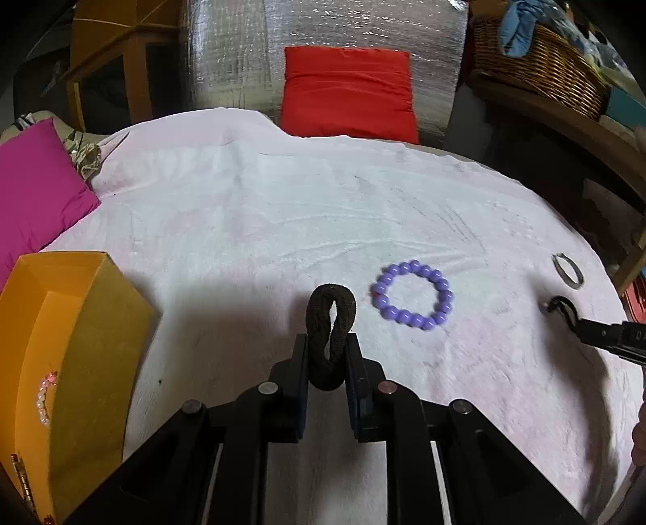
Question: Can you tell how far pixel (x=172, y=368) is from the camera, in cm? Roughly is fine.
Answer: 13 centimeters.

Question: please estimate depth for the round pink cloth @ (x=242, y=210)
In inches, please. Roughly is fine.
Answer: 10 inches.

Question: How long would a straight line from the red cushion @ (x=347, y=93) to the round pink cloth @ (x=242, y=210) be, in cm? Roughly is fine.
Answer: 57 centimeters.

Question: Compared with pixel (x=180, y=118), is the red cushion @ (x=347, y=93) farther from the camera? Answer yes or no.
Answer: Yes.

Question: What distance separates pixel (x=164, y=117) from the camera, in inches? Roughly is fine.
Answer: 17 inches.

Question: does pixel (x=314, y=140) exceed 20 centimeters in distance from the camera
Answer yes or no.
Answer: Yes.

